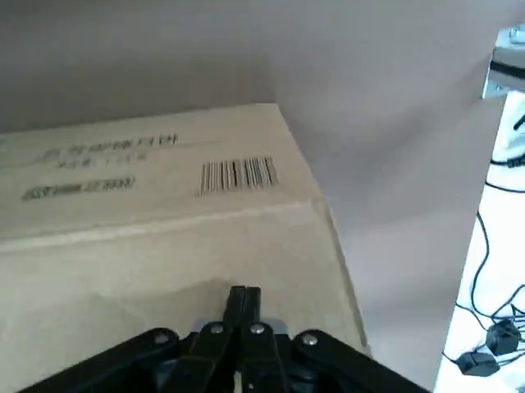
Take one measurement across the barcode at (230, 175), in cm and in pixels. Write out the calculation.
True span ≈ 5.2 cm
Endpoints: (201, 178), (275, 171)
Apparent span = √((275 - 201)² + (178 - 171)²) = 74 px
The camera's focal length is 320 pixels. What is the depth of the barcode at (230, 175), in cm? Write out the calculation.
Depth = focal length · true span / apparent span = 320 · 5.2 / 74 = 22.5 cm
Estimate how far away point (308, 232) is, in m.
0.179
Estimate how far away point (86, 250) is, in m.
0.177
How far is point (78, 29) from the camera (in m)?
0.292
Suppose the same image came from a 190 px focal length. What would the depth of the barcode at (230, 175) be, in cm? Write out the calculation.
Depth = focal length · true span / apparent span = 190 · 5.2 / 74 = 13.4 cm
